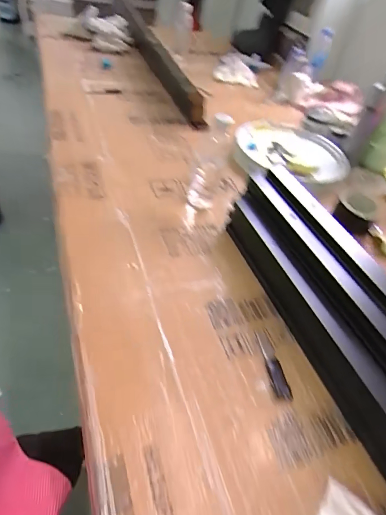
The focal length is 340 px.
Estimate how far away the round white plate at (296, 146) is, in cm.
87.1
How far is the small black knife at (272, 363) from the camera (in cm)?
49.6
